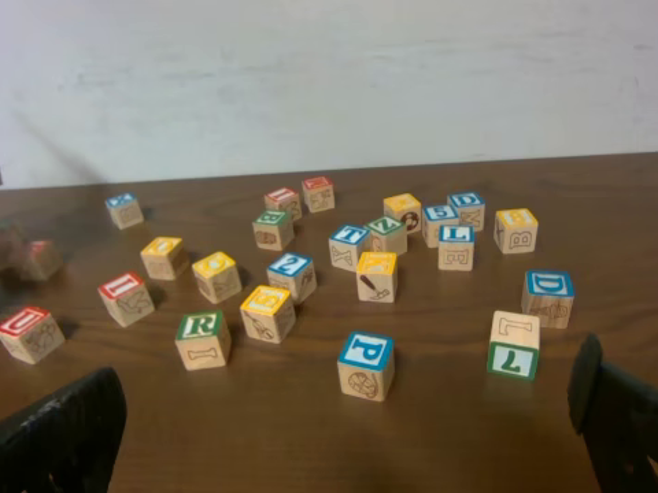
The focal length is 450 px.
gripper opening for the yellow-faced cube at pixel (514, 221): 0.036 metres
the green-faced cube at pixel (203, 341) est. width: 0.037 metres
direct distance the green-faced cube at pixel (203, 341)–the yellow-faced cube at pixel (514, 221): 0.285 metres
